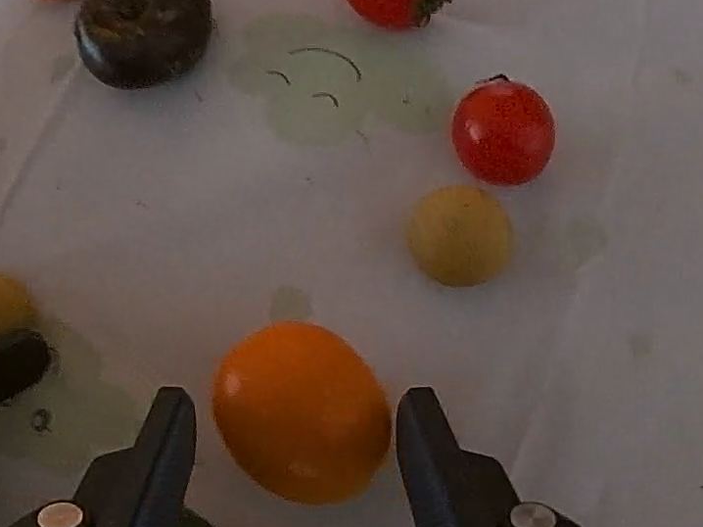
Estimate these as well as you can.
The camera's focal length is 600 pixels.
If you traced a finger across the picture starting from its left side, would it hit the orange at column 299, row 405 after the yellowish fruit at column 456, row 227? no
To slide the orange at column 299, row 405 toward the yellowish fruit at column 456, row 227, which way do I push it, right or left, from the camera's view? right
If objects in the photo were listed from top to bottom, which of the yellowish fruit at column 456, row 227 or the orange at column 299, row 405 would come earlier? the yellowish fruit
